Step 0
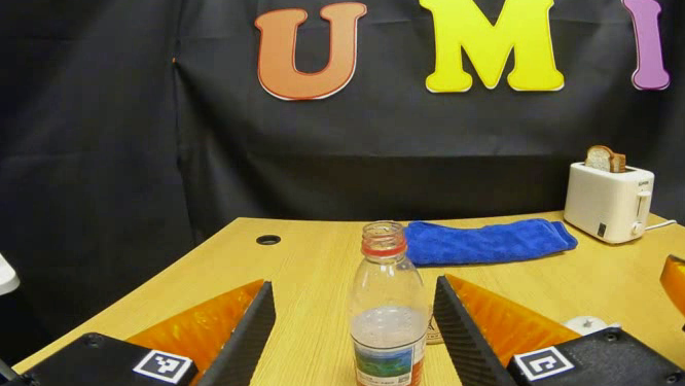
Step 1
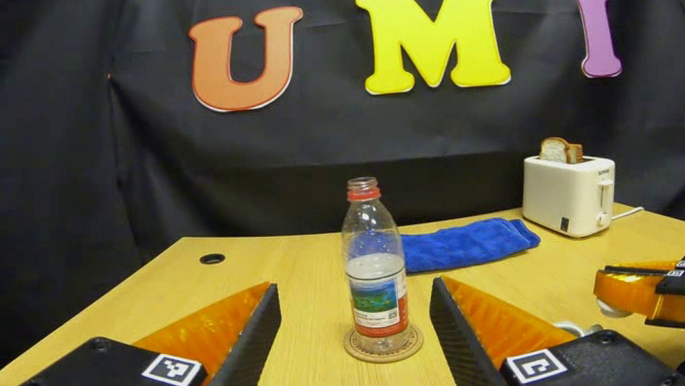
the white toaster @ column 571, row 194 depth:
494 millimetres
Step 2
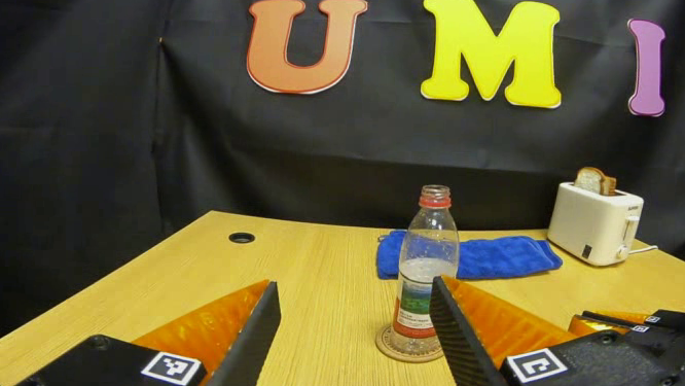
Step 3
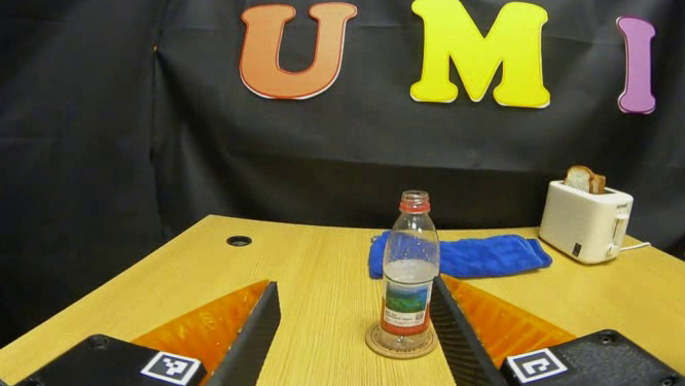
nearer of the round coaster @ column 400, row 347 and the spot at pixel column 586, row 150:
the round coaster @ column 400, row 347
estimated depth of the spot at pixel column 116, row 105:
613 millimetres
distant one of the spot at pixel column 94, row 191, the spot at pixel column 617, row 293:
the spot at pixel column 94, row 191
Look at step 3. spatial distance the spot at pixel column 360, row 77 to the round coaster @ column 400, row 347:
594 millimetres
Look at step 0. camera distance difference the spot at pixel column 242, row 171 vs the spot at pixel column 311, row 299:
374 millimetres
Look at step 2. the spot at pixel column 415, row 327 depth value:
302 millimetres
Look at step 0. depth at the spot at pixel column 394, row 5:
638 millimetres
